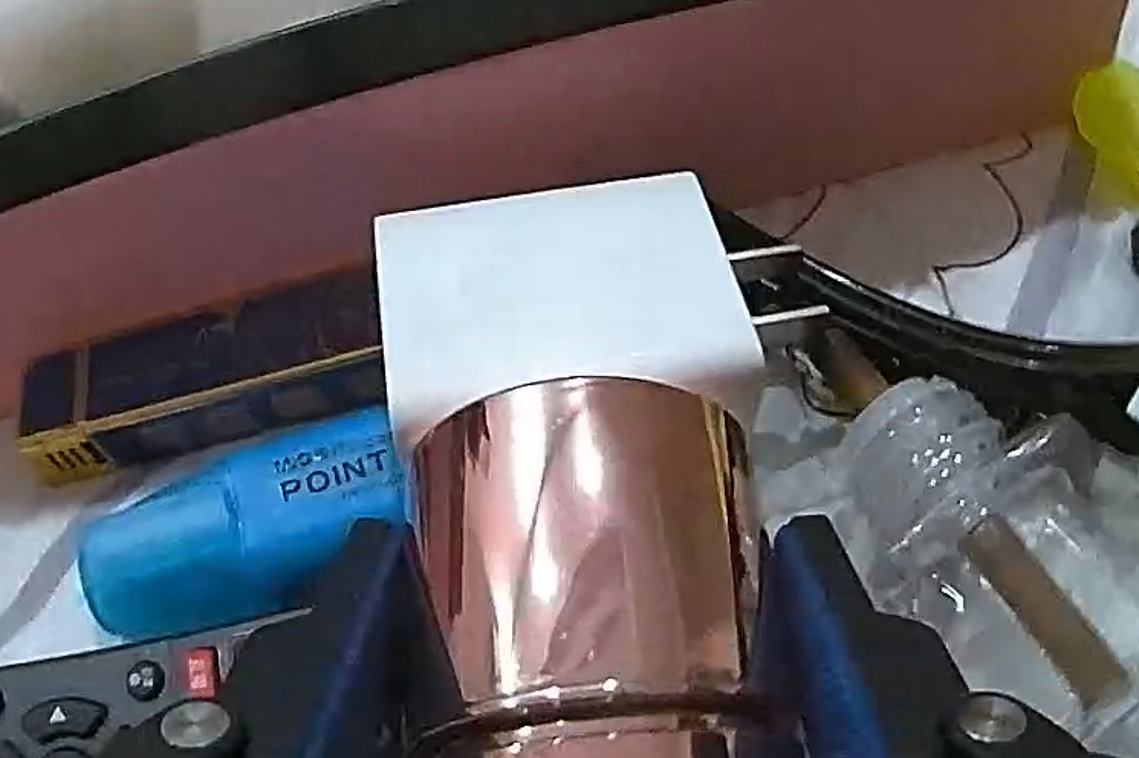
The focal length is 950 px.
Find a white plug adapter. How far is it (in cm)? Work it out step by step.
Pixel: (561, 289)
Edges: (382, 330), (741, 293)
Size in pixels = √((741 - 382)² + (330 - 293)²) = 361 px
Real size ≈ 4.8 cm
Depth = focal length × real size / size in pixels = 950 × 4.8 / 361 = 12.6 cm
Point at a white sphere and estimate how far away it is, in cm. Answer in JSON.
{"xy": [87, 29], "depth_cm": 13.6}
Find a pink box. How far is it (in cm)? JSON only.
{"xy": [454, 167], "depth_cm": 15.3}
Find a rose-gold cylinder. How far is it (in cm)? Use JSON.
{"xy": [592, 610], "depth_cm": 9.2}
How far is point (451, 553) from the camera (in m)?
0.101
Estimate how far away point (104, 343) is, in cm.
15.5
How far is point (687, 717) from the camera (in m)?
0.087
